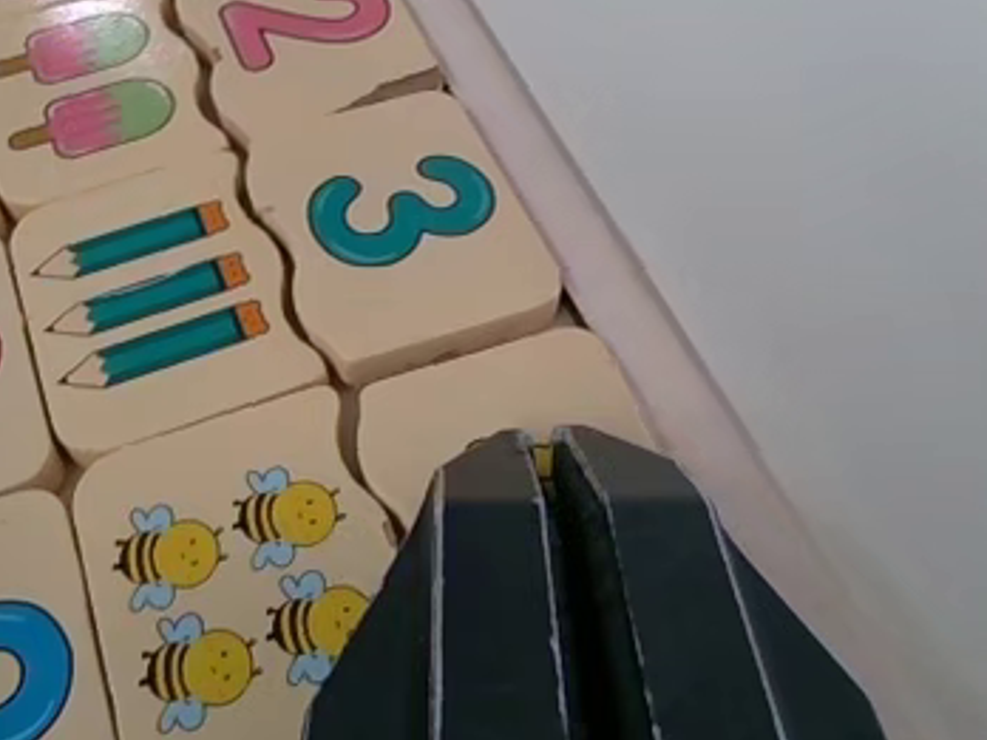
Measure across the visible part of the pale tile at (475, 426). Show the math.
Physical span ~ 2.8 cm
Edge pixels: (358, 464), (622, 379)
Apparent span = sqrt((622 - 358)**2 + (464 - 379)**2) = 277 px
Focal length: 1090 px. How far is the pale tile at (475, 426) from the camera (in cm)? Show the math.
Depth = focal length * physical span / apparent span = 1090 * 2.8 / 277 = 11.0 cm
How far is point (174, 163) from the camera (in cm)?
13.0
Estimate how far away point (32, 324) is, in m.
0.117
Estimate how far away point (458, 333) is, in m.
0.115
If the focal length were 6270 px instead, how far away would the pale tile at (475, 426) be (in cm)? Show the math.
Depth = focal length * physical span / apparent span = 6270 * 2.8 / 277 = 63.4 cm
